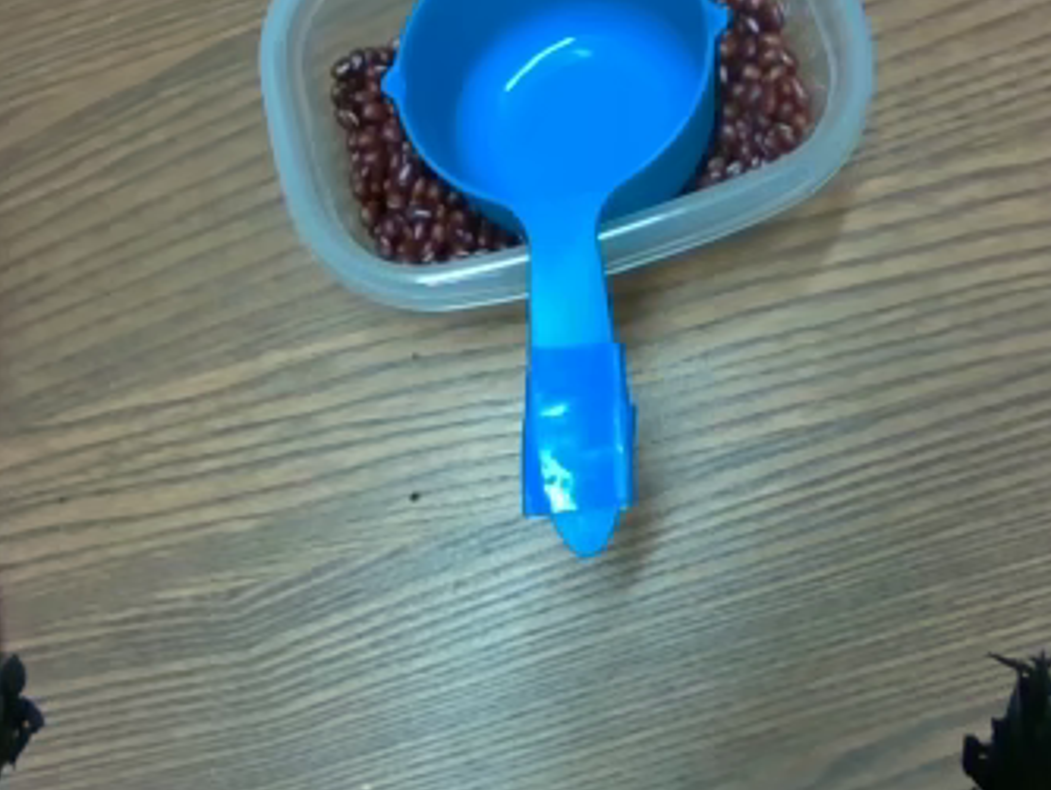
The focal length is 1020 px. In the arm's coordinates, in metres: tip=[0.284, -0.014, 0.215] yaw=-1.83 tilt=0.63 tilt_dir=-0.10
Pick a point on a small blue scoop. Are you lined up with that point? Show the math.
Small blue scoop: pixel (561, 89)
Spot straight below the gripper: (589, 605)
Error right in the image ≈ -0.006 m
Error up in the image ≈ 0.156 m
Image right, in the arm's axes = (cos(yaw), sin(yaw)) = (cos(-1.83), sin(-1.83)) = (-0.256, -0.967)
Image up, in the arm's axes = (-sin(yaw), cos(yaw)) = (0.967, -0.256)
Move = error right × image right + error up × image up = -0.006 × (-0.256, -0.967) + 0.156 × (0.967, -0.256) = (0.152, -0.034) m
New position = tip + move = (0.284, -0.014) + (0.152, -0.034) = (0.436, -0.048) m
Length of the move = √(0.152² + (-0.034)²) = 0.156 m
Lined up (within 0.02 m)? 0.156 ≥ 0.02, so no
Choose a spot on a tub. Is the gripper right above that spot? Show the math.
Tub: pixel (829, 7)
Spot straight below the gripper: (589, 605)
Error right in the image ≈ 0.067 m
Error up in the image ≈ 0.157 m
Image right, in the arm's axes = (cos(yaw), sin(yaw)) = (cos(-1.83), sin(-1.83)) = (-0.256, -0.967)
Image up, in the arm's axes = (-sin(yaw), cos(yaw)) = (0.967, -0.256)
Move = error right × image right + error up × image up = 0.067 × (-0.256, -0.967) + 0.157 × (0.967, -0.256) = (0.135, -0.105) m
New position = tip + move = (0.284, -0.014) + (0.135, -0.105) = (0.419, -0.119) m
Length of the move = √(0.135² + (-0.105)²) = 0.171 m
Lined up (within 0.02 m)? 0.171 ≥ 0.02, so no
